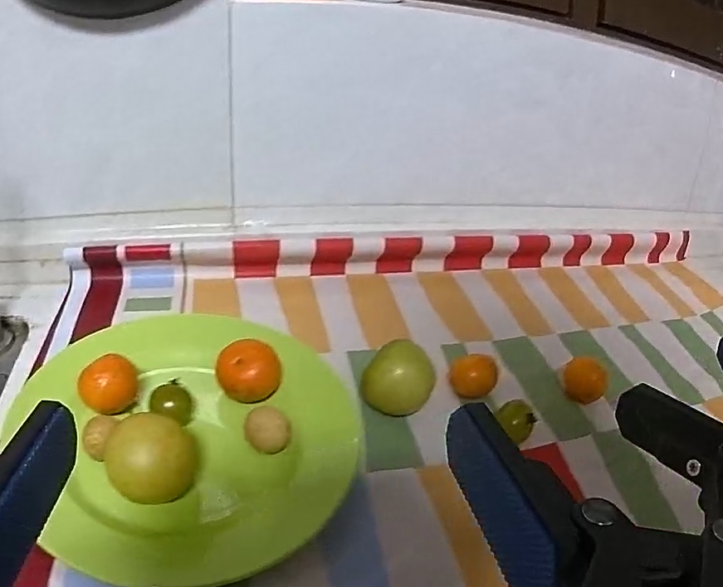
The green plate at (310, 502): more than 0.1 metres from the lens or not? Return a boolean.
true
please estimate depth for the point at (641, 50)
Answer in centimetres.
I'd say 47 centimetres.
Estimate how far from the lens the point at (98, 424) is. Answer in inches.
Roughly 10 inches from the viewpoint.
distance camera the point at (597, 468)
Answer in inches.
That's 12 inches.
